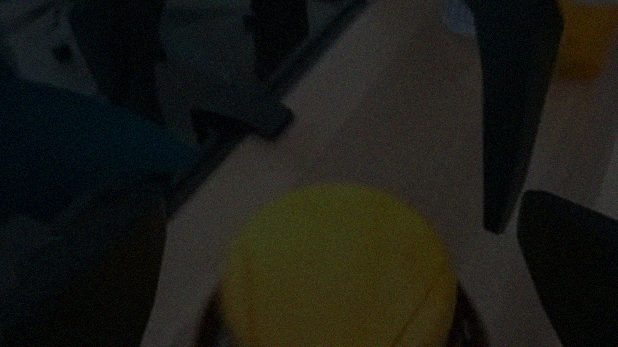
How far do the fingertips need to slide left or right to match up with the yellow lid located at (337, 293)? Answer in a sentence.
Seen from the wrist camera, the yellow lid located at (337, 293) is offset from the fingertips by 0.1 centimeters to the left.
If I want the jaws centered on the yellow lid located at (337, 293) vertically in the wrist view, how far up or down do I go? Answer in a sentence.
To bring the jaws onto the yellow lid located at (337, 293) vertically in the wrist view, the gripper should travel 1.3 centimeters down.
